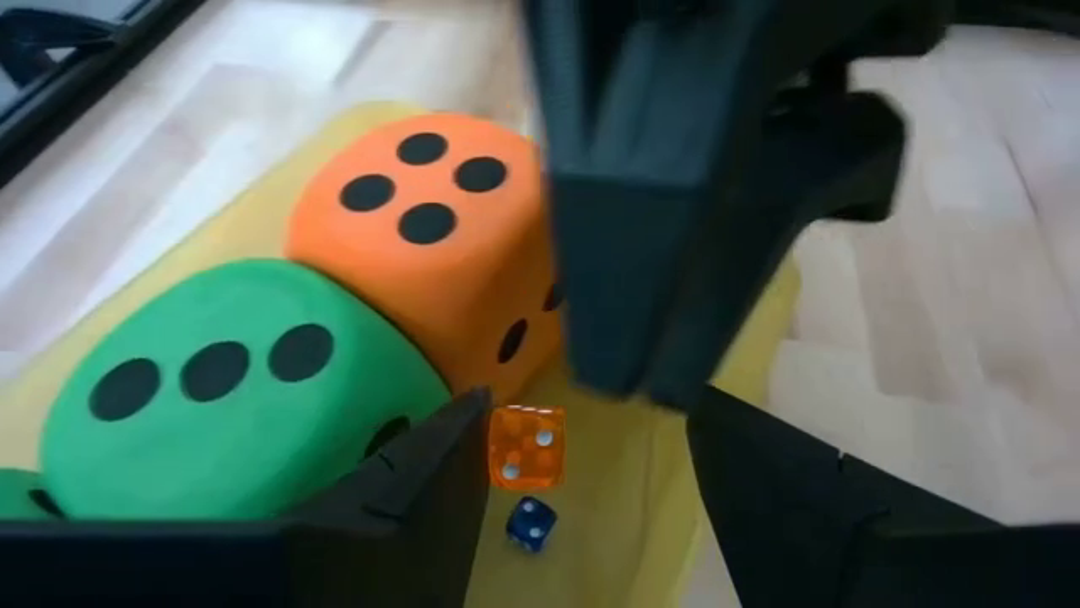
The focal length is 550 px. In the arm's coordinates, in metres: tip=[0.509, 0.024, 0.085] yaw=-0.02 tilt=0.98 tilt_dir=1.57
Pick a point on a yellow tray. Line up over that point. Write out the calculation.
Yellow tray: at (616, 554)
Where the gripper would land: (595, 403)
Error right in the image: about 0.011 m
Error up in the image: about -0.008 m
Image right, in the arm's axes = (cos(yaw), sin(yaw)) = (cos(-0.02), sin(-0.02)) = (1.000, -0.020)
Image up, in the arm's axes = (-sin(yaw), cos(yaw)) = (0.020, 1.000)
Move = error right * image right + error up * image up = 0.011 * (1.000, -0.020) + (-0.008) * (0.020, 1.000) = (0.011, -0.008) m
Target = tip + move = (0.509, 0.024) + (0.011, -0.008) = (0.520, 0.016) m
Length of the move = sqrt(0.011^2 + (-0.008)^2) = 0.014 m
Lined up to begin with (within 0.02 m)? 0.014 < 0.02, so yes
